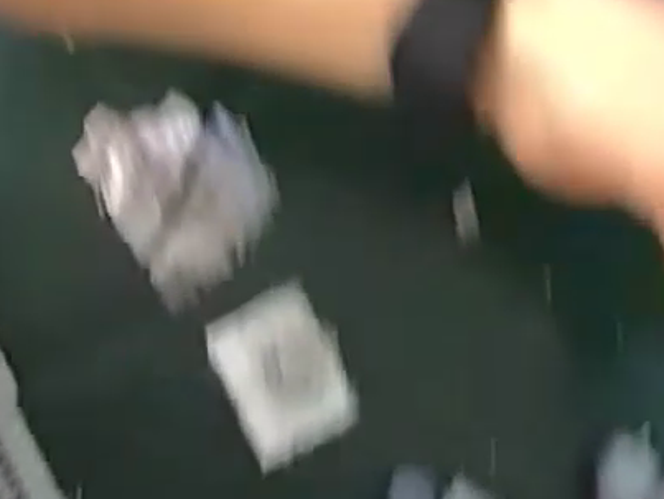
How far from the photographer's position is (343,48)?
0.874 ft

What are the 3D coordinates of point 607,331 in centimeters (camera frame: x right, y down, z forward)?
(11.1, 3.3, 39.3)

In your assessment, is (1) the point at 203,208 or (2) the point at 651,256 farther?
(2) the point at 651,256

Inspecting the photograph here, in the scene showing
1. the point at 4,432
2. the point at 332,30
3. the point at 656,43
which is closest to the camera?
the point at 656,43

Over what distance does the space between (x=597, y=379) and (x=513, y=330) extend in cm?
3.9

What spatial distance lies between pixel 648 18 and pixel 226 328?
0.170 meters

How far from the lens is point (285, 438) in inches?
13.07

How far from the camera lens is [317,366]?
1.094 feet

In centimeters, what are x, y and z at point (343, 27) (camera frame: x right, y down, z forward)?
(0.3, -5.9, 26.1)

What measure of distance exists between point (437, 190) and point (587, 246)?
0.213 feet

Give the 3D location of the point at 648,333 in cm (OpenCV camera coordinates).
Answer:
(12.5, 3.3, 38.7)

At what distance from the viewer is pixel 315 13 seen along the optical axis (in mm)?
261

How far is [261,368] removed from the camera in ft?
1.091

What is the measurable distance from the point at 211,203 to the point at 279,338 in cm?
5.1

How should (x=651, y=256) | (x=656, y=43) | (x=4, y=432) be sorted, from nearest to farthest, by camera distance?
(x=656, y=43)
(x=4, y=432)
(x=651, y=256)

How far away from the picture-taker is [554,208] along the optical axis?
1.275ft

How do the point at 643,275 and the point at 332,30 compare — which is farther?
the point at 643,275

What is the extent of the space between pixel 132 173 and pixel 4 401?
0.086 m

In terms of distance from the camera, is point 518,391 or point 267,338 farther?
point 518,391

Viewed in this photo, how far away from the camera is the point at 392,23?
257 millimetres

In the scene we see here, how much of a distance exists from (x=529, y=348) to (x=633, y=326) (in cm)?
4.4

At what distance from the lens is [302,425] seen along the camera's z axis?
33.2 centimetres

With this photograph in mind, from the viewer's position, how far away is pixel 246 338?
13.11 inches
